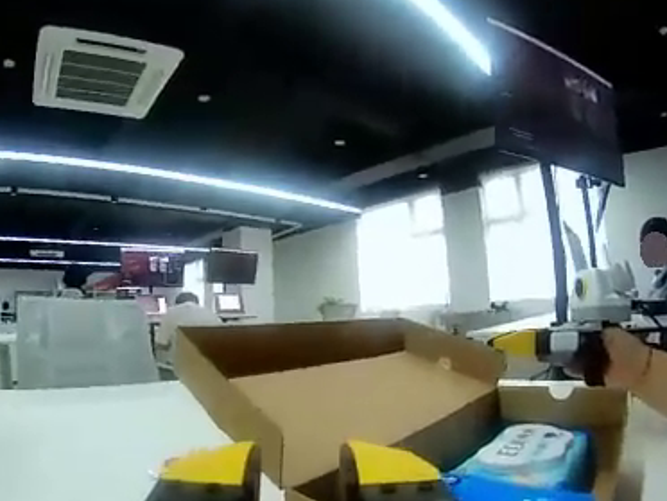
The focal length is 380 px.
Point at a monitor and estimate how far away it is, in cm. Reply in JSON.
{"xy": [226, 266], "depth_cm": 381.2}
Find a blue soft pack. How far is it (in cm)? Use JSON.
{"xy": [535, 455], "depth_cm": 22.1}
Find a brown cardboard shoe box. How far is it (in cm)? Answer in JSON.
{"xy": [298, 390], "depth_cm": 29.4}
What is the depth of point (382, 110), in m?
3.250
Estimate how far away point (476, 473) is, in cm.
22.6
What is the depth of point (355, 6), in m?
1.891
